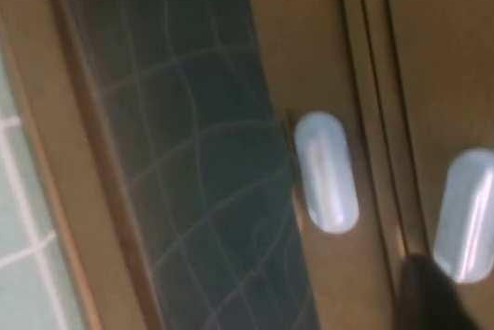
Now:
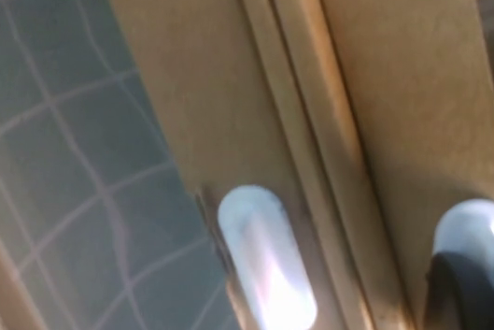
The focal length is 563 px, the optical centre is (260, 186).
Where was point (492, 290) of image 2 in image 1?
on the gripper
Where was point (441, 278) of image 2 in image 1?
on the gripper
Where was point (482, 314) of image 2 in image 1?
on the gripper
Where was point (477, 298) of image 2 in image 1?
on the gripper
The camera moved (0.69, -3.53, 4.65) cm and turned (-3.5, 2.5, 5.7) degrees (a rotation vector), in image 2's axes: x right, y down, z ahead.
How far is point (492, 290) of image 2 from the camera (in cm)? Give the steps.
Same point in image 1: it moves with the camera, so can't triangulate
Depth by eye ≈ 8.9 cm
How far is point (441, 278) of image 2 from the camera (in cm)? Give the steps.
Same point in image 1: it moves with the camera, so can't triangulate
Depth by eye ≈ 10.5 cm
